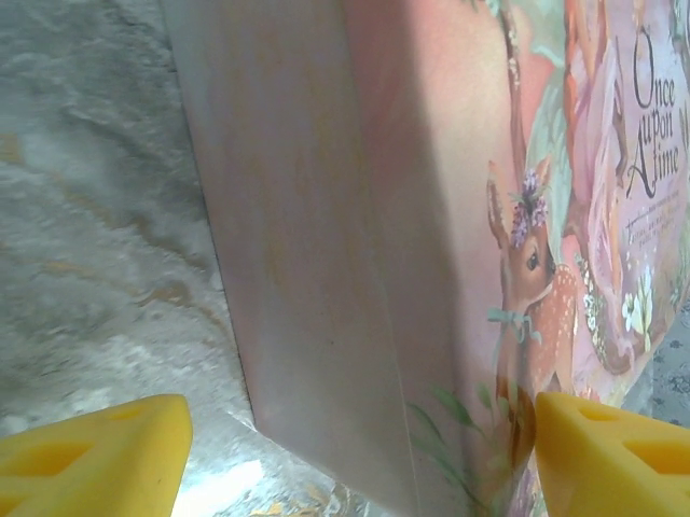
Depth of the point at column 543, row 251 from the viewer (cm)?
9.0 centimeters
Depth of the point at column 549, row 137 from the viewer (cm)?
9.1 centimeters
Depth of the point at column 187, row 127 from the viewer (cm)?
12.2 centimeters
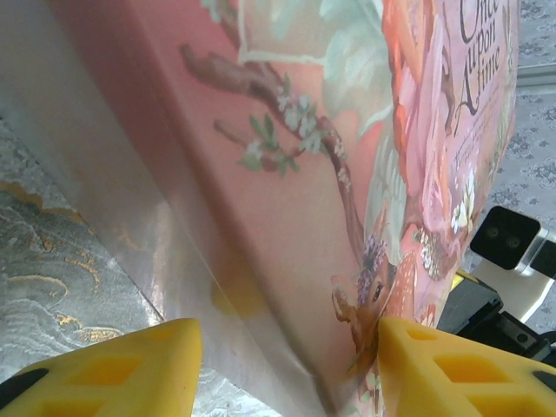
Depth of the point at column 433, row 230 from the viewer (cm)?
12.1 centimeters
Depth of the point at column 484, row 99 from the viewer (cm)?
15.4 centimeters
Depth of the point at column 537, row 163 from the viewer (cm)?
66.6 centimeters
